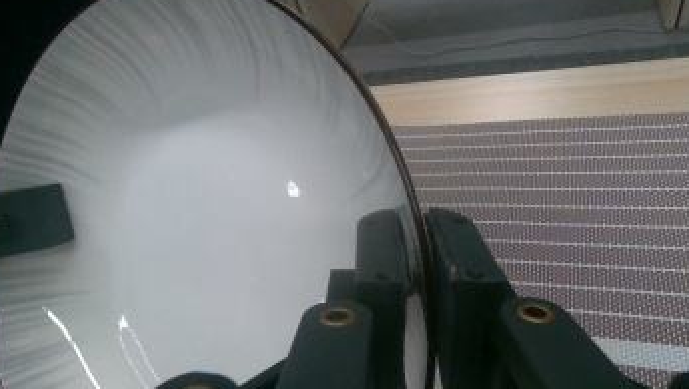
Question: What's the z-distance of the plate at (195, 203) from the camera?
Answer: Close to 17.9 cm.

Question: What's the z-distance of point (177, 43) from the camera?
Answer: Close to 14.8 cm.

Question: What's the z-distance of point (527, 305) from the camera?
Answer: Close to 6.7 cm.

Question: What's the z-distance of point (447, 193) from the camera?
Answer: Close to 27.1 cm.

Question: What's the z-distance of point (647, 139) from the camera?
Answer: Close to 24.9 cm.

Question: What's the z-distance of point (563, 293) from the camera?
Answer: Close to 20.3 cm.

